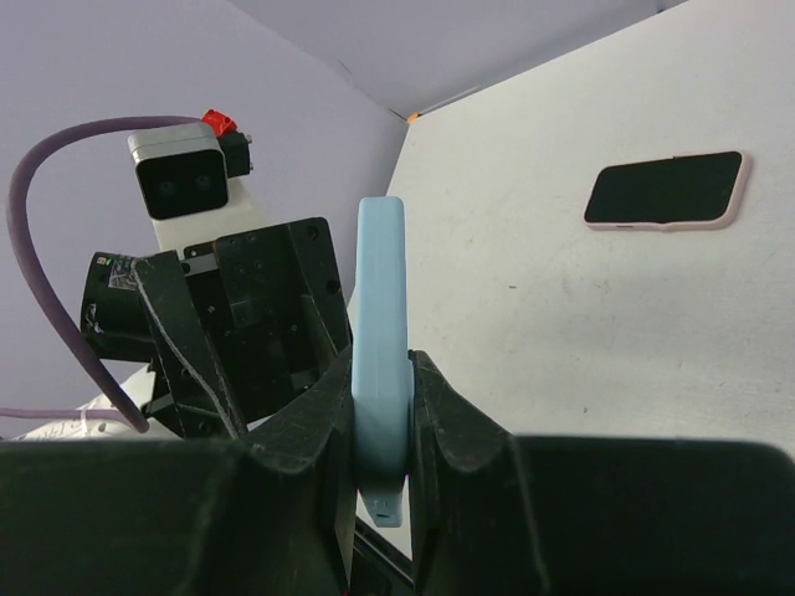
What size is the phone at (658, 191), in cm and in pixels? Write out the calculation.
Physical size ≈ 14.6 cm
Opposite edges: (592, 194), (742, 189)
Size in pixels = √((742 − 592)² + (194 − 189)²) = 150 px
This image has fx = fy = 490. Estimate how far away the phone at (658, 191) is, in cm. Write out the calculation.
Distance from the camera = focal length × physical size / size in pixels = 490 × 14.6 / 150 = 47.7 cm
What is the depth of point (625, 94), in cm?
56.8
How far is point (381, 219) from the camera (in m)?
0.123
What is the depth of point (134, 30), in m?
0.750
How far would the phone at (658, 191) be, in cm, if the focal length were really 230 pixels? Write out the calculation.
Distance from the camera = focal length × physical size / size in pixels = 230 × 14.6 / 150 = 22.4 cm
